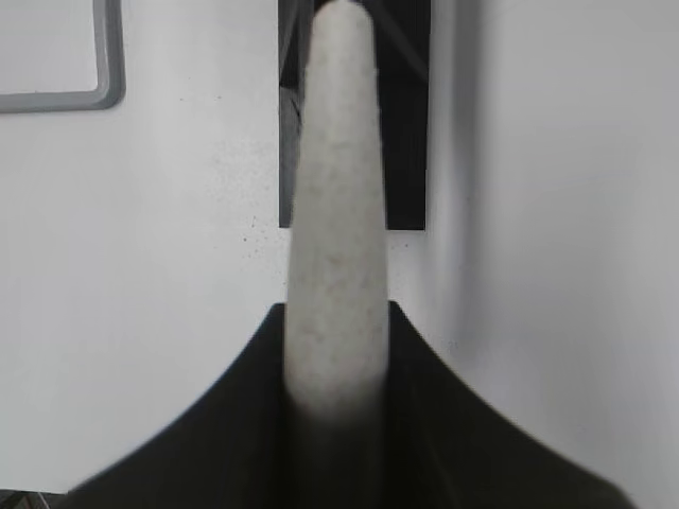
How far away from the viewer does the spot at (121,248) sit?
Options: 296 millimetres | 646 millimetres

296 millimetres

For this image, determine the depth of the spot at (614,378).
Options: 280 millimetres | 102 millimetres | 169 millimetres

280 millimetres

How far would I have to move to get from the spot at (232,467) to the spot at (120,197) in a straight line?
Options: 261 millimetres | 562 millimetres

261 millimetres

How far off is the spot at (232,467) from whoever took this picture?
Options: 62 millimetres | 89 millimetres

62 millimetres

